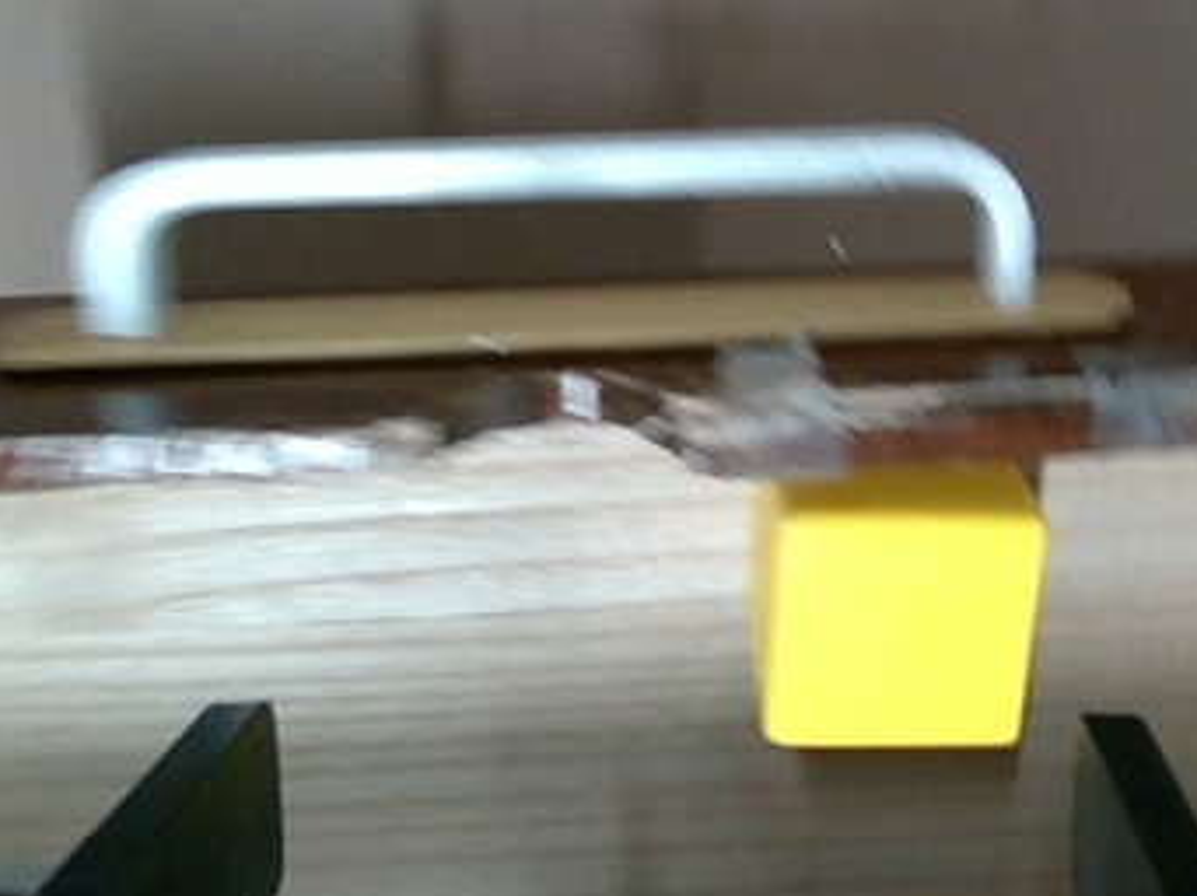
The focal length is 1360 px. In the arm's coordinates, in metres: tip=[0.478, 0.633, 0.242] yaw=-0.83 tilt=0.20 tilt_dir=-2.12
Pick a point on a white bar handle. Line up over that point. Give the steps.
White bar handle: pixel (554, 173)
Going straight down, the gripper lands at: (685, 203)
Gap right in the picture ~ -0.022 m
Gap up in the picture ~ 0.047 m
Picture right, in the arm's axes = (cos(yaw), sin(yaw)) = (cos(-0.83), sin(-0.83)) = (0.675, -0.738)
Picture up, in the arm's axes = (-sin(yaw), cos(yaw)) = (0.738, 0.675)
Move = gap right * picture right + gap up * picture up = -0.022 * (0.675, -0.738) + 0.047 * (0.738, 0.675) = (0.020, 0.048) m
New position = tip + move = (0.478, 0.633) + (0.020, 0.048) = (0.498, 0.681) m
Distance to move = sqrt(0.020**2 + 0.048**2) = 0.052 m
Lined up before the move (within 0.02 m)? 0.052 >= 0.02, so no
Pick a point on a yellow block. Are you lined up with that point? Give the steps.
Yellow block: pixel (901, 610)
Going straight down, the gripper lands at: (685, 203)
Gap right in the picture ~ 0.040 m
Gap up in the picture ~ -0.041 m
Picture right, in the arm's axes = (cos(yaw), sin(yaw)) = (cos(-0.83), sin(-0.83)) = (0.675, -0.738)
Picture up, in the arm's axes = (-sin(yaw), cos(yaw)) = (0.738, 0.675)
Move = gap right * picture right + gap up * picture up = 0.040 * (0.675, -0.738) + (-0.041) * (0.738, 0.675) = (-0.003, -0.057) m
New position = tip + move = (0.478, 0.633) + (-0.003, -0.057) = (0.475, 0.576) m
Distance to move = sqrt((-0.003)**2 + (-0.057)**2) = 0.057 m
Lined up (within 0.02 m)? 0.057 >= 0.02, so no
